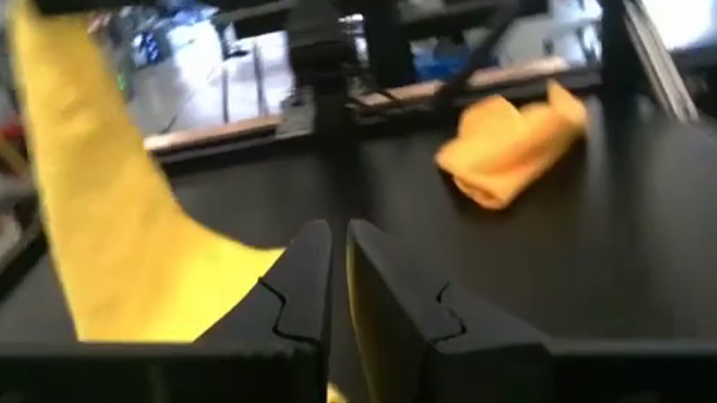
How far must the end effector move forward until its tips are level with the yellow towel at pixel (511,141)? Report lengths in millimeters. Roughly 376 mm.
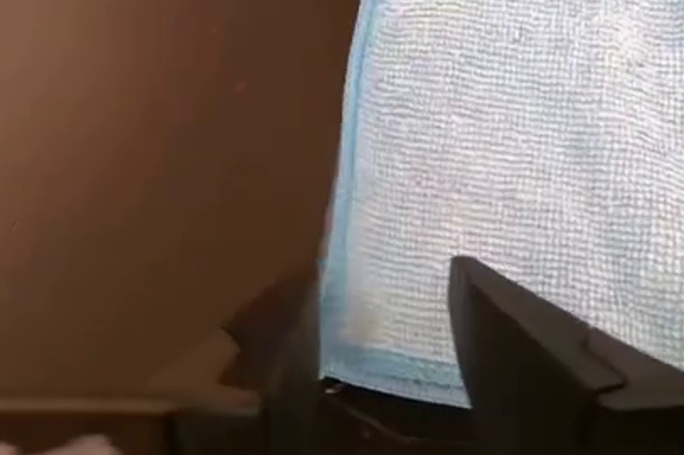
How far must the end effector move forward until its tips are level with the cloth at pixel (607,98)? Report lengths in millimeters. Roughly 49 mm.
